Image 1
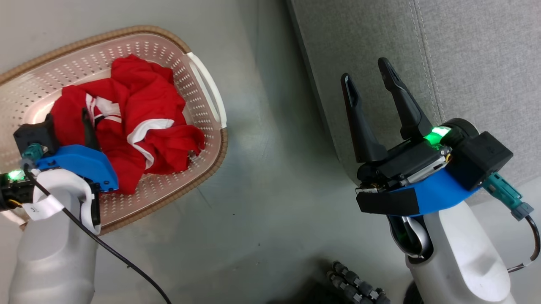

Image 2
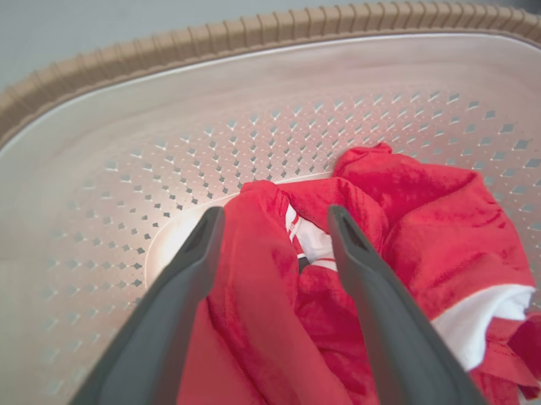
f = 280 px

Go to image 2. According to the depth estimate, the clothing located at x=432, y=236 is 14.6 centimetres from the camera.
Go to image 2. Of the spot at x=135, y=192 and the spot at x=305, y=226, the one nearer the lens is the spot at x=135, y=192.
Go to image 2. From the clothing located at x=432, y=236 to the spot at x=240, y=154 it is 11.9 centimetres.
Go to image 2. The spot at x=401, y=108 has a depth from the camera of 16.0 centimetres.
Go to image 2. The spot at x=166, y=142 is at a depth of 13.8 centimetres.
